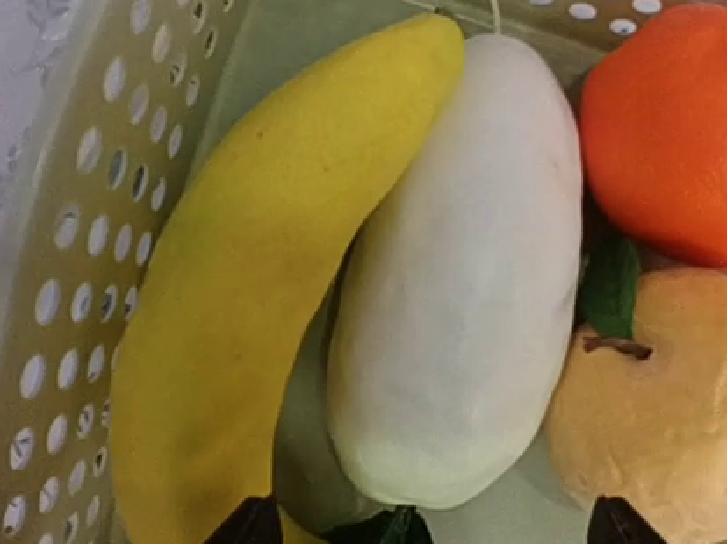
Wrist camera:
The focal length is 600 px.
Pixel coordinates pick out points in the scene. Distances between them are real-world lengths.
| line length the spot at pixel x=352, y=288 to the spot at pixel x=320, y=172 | 37 mm |
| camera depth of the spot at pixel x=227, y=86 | 175 mm |
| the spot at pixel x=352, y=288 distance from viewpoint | 141 mm |
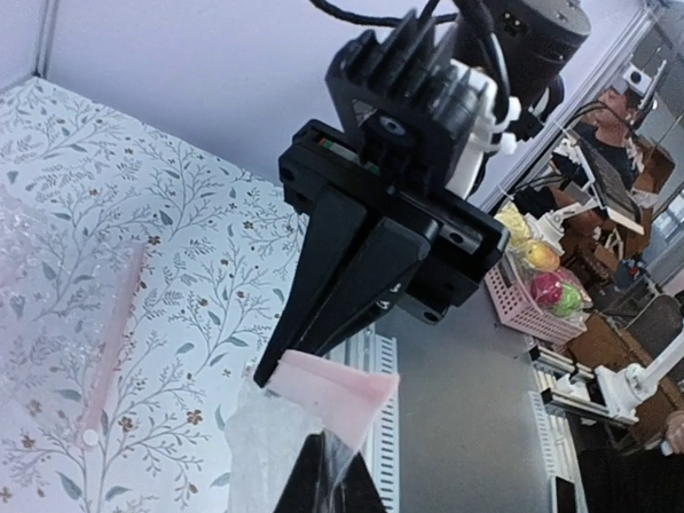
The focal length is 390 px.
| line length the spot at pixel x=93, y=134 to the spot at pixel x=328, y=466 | 696 mm |
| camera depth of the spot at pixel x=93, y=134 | 561 mm |
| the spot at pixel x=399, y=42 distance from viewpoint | 75 mm |
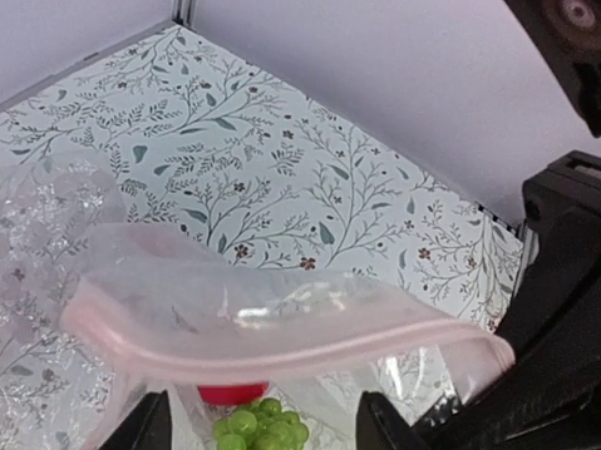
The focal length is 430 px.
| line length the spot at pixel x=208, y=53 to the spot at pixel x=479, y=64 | 433 mm |
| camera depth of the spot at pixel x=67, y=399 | 321 mm |
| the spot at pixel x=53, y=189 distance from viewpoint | 434 mm |
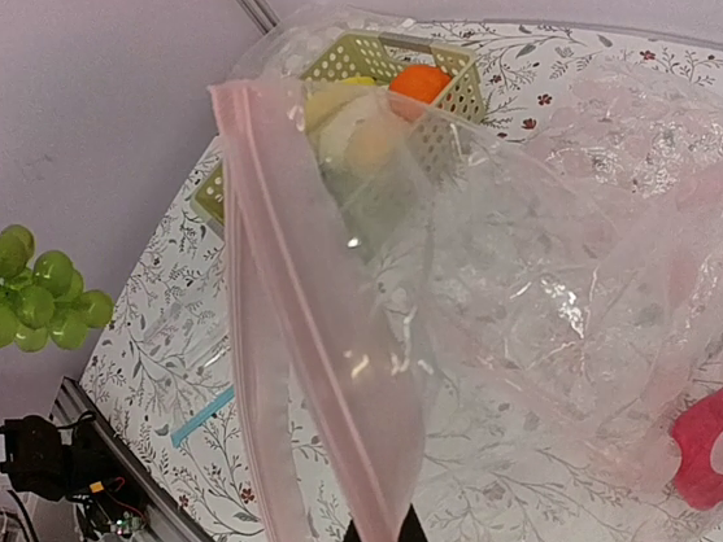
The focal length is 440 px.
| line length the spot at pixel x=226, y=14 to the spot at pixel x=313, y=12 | 166 mm |
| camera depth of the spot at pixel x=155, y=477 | 439 mm |
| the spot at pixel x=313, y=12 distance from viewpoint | 661 mm |
